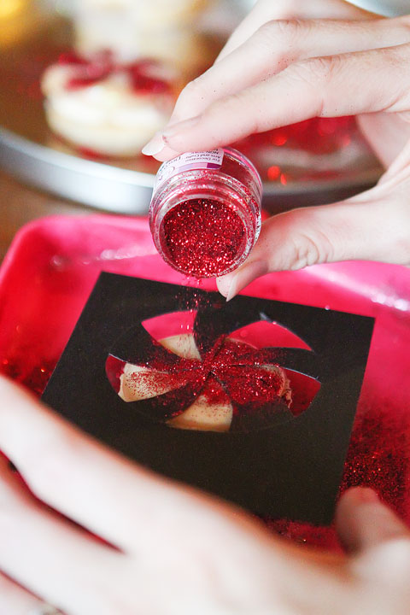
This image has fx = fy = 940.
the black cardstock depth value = 9.4 in
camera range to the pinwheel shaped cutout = 10.1 in
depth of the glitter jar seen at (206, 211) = 9.7 in
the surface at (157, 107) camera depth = 14.5 in
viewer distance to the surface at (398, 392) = 10.3 in
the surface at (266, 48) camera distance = 10.7 in
